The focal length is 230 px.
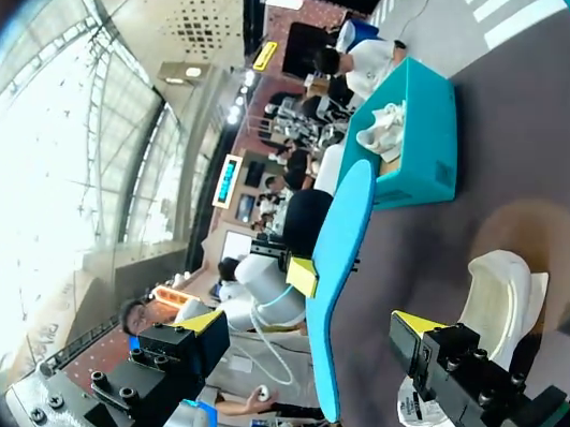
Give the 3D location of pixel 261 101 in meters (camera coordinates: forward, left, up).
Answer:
(6.299, 0.785, 3.427)

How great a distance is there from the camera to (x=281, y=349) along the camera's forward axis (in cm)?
91.2

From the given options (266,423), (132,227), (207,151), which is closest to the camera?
(266,423)

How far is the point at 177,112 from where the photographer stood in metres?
5.930

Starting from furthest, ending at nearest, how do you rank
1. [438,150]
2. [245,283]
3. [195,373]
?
[245,283] → [438,150] → [195,373]

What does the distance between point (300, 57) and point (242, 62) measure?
1672 millimetres

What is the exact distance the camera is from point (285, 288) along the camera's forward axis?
0.436m

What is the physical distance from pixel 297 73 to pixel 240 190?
13.141 ft

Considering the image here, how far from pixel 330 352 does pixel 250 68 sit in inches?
281.44

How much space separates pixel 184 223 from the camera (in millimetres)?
7188

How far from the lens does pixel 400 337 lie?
0.088 m

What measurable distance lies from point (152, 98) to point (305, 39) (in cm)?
460.8

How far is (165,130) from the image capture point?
5837 millimetres

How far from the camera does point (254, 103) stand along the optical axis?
635.4 cm

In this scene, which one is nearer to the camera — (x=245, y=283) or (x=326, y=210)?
(x=326, y=210)

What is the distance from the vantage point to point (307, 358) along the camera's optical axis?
87.0 centimetres

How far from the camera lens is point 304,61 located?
5.372m

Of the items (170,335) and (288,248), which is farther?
(288,248)

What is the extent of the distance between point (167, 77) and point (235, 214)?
4.941m

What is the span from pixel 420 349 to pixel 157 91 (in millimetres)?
7666

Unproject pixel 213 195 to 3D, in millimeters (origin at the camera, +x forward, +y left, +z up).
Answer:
(7222, 2381, 608)

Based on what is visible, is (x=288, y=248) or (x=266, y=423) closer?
(x=288, y=248)

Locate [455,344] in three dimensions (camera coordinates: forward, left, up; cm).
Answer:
(5.4, -6.1, -4.7)
